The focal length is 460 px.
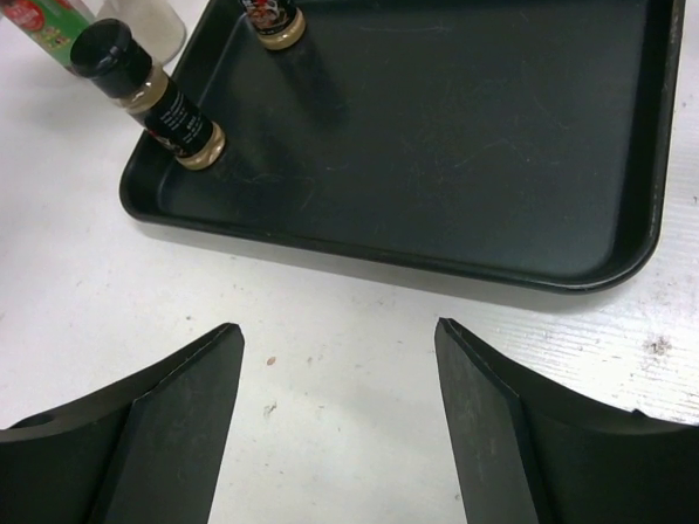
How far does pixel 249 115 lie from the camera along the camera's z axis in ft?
1.168

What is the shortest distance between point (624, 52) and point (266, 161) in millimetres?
237

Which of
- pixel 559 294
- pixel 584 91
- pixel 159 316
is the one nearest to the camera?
pixel 559 294

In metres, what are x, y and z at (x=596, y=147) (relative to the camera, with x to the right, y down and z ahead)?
(0.138, -0.064, 0.255)

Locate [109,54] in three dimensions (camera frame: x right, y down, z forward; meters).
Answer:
(-0.136, -0.117, 0.261)

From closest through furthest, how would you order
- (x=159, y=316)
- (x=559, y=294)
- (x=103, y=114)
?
(x=559, y=294) < (x=159, y=316) < (x=103, y=114)

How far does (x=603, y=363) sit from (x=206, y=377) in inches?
7.35

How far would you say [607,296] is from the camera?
22.5 centimetres

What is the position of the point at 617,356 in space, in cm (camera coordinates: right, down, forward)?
(12.7, 4.4, 21.3)

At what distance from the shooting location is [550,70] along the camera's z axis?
11.19 inches

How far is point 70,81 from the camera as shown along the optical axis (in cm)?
46.2

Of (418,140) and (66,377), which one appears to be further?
(66,377)

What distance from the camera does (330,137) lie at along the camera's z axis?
0.321 meters

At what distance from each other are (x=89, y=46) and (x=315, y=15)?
0.180m

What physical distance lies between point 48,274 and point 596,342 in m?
0.387

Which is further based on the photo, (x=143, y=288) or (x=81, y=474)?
(x=143, y=288)

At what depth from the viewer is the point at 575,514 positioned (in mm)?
60

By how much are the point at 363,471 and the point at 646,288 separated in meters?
0.167

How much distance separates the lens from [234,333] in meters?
0.140

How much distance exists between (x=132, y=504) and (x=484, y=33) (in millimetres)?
333

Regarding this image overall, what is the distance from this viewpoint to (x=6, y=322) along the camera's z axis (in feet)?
1.173

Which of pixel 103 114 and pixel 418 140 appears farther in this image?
pixel 103 114

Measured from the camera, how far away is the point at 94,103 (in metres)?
0.433
